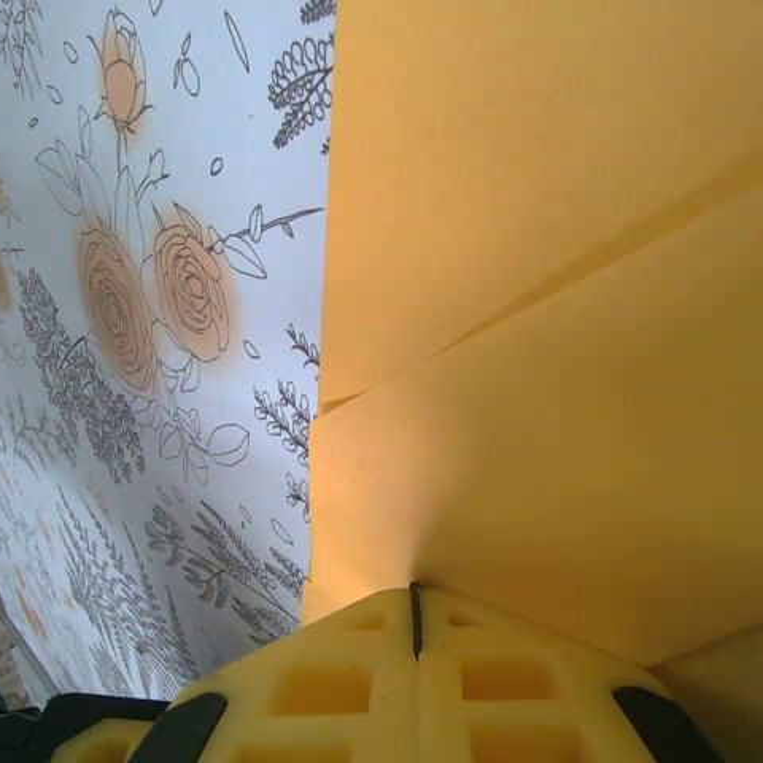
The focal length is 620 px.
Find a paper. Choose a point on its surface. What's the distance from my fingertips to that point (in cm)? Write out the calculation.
Where the fingertips would meet: at (419, 617), depth ≈ 9.3 cm
Paper: at (663, 460), depth ≈ 6.0 cm
Forward = object depth - fingertip depth = 6.0 - 9.3 = -3.3 cm
Right of the fingertips ≈ 2.3 cm
Down from the fingertips ≈ -2.8 cm
Straight-line distance = sqrt(forward^2 + right^2 + down^2) = sqrt((-3.3)^2 + 2.3^2 + (-2.8)^2) = 4.9 cm
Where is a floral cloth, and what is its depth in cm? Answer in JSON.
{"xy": [112, 167], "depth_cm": 12.3}
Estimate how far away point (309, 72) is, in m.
0.076
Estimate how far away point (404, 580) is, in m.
0.094
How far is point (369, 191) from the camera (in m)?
0.074
